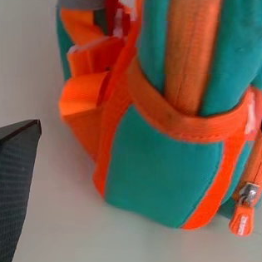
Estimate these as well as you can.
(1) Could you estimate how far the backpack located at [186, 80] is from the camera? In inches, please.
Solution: 4.5 inches
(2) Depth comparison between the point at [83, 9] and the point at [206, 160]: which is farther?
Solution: The point at [83, 9]
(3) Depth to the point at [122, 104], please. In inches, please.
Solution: 5.7 inches
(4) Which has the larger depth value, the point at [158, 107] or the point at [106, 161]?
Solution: The point at [106, 161]
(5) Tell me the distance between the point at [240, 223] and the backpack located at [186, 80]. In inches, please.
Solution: 4.2 inches
